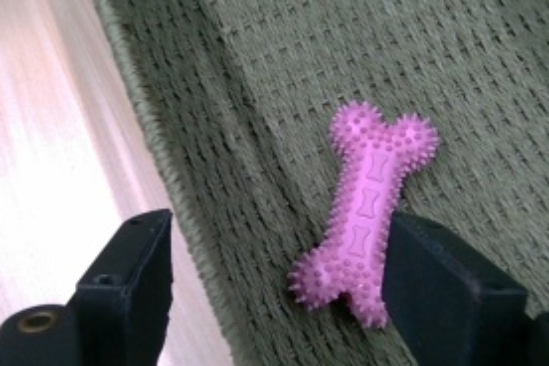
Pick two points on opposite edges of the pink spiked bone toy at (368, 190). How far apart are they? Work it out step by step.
Actual span ~ 9.4 cm
Opposite edges: (339, 294), (387, 126)
Apparent span = sqrt((387 - 339)**2 + (294 - 126)**2) = 175 px
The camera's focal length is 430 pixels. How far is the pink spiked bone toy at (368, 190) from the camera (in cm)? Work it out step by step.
Distance from the camera = focal length * actual span / apparent span = 430 * 9.4 / 175 = 23.1 cm
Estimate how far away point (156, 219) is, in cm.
9.6
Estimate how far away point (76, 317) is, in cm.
6.8
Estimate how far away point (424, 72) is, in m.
0.27
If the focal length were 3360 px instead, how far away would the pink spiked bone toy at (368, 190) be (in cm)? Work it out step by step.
Distance from the camera = focal length * actual span / apparent span = 3360 * 9.4 / 175 = 180.5 cm
